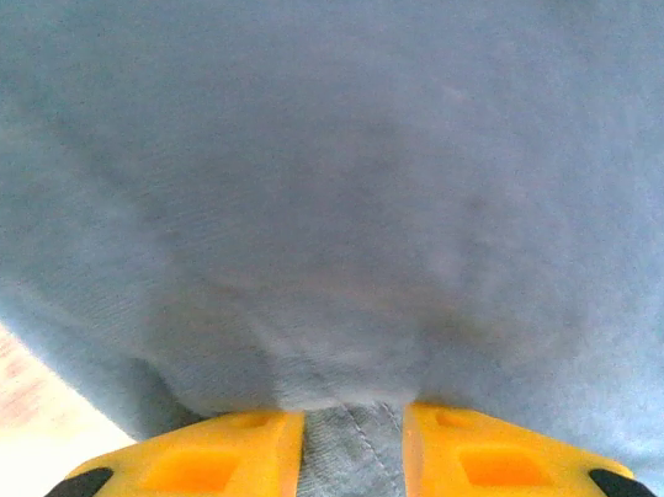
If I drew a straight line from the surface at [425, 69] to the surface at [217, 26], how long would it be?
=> 3.4 cm
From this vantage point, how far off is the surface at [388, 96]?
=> 8.0 cm
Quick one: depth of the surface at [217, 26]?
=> 7.0 cm
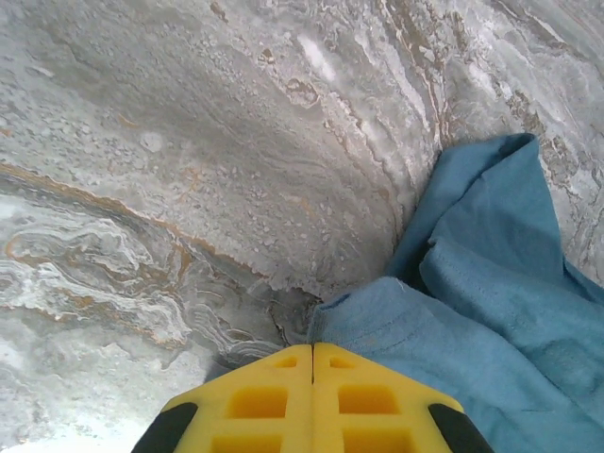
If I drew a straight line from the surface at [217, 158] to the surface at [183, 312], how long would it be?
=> 8.5 cm
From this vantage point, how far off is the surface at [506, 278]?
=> 21.1 cm
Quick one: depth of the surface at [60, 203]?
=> 16.9 cm
